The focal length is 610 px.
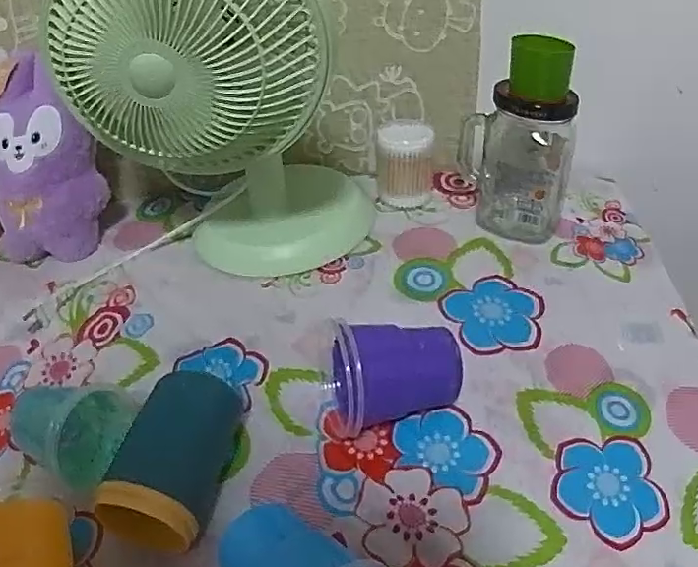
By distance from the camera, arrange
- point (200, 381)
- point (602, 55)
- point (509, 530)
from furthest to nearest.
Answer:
1. point (602, 55)
2. point (200, 381)
3. point (509, 530)

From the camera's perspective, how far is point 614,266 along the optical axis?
0.524 meters

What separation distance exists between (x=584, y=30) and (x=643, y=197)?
231mm

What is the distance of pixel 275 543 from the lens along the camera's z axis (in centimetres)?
27.7

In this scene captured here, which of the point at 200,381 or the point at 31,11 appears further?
the point at 31,11

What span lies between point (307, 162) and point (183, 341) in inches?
10.58

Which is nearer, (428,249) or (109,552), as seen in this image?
(109,552)

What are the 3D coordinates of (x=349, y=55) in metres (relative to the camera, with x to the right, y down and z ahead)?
(-0.002, -0.234, 0.587)

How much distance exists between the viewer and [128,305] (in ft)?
1.727

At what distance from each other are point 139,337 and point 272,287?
121mm

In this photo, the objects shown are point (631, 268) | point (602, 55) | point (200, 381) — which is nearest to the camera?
point (200, 381)

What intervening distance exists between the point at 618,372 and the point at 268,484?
0.271 metres

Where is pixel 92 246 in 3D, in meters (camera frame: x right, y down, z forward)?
(-0.267, -0.051, 0.601)

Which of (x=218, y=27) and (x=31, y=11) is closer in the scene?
(x=218, y=27)

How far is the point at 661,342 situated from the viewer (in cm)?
44.9

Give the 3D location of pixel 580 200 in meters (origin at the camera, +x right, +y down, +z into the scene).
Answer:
(0.241, -0.099, 0.615)

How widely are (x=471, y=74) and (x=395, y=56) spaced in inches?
3.10

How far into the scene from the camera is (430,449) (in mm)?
382

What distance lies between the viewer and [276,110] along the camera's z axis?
40.5cm

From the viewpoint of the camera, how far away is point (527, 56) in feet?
1.505

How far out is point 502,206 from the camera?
0.537 metres

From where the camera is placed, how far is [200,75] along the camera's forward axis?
373 mm

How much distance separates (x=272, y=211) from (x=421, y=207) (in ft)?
0.487
